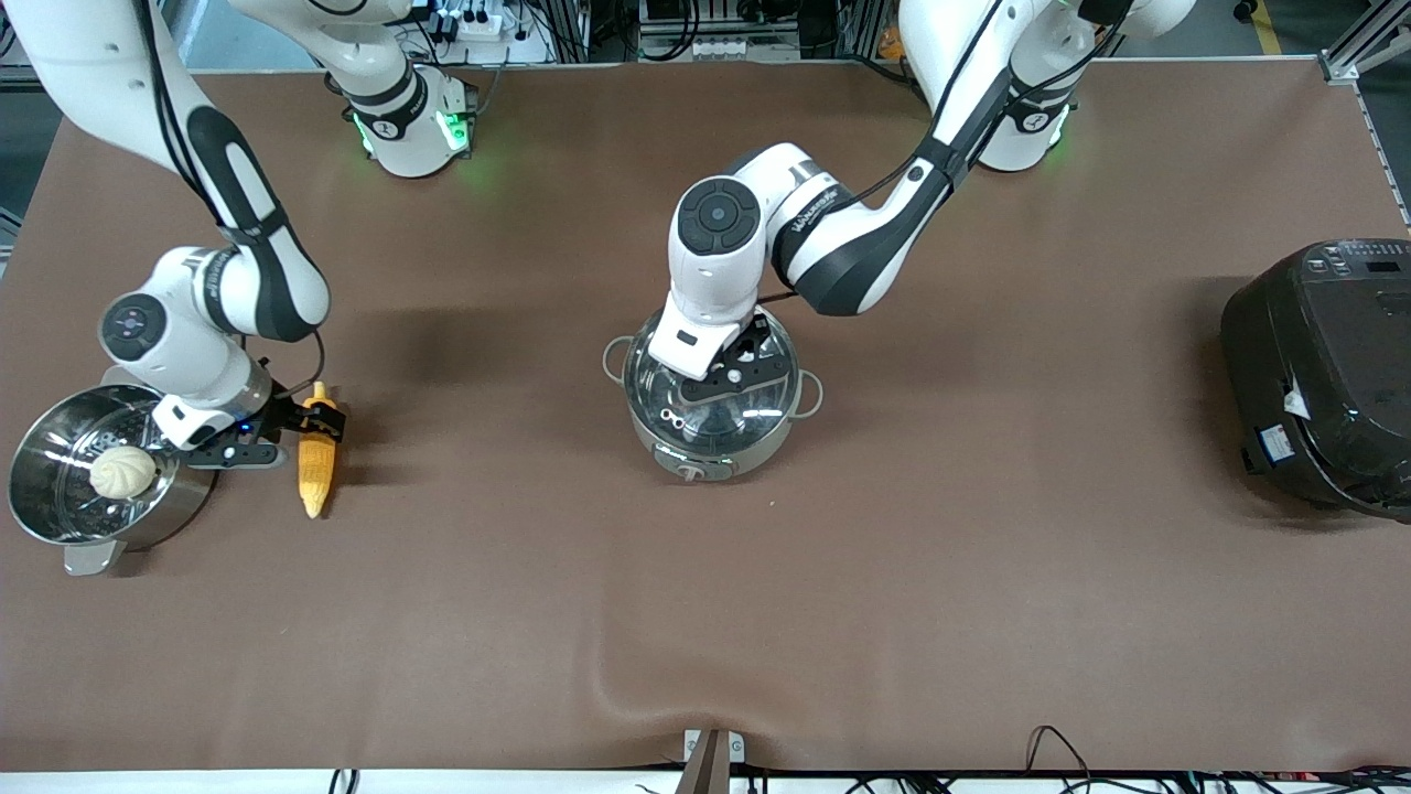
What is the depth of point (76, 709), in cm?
98.4
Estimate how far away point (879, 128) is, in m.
1.298
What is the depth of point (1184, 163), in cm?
126.5
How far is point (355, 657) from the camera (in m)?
1.005
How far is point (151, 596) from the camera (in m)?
1.037
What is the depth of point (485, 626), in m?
1.015
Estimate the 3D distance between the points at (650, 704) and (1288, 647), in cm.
86.2
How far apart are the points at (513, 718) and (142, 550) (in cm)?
60.3
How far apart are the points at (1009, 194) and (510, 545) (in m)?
1.000
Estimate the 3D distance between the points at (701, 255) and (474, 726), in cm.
73.6
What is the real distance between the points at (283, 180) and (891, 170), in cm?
107.4
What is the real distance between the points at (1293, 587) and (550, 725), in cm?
104.1
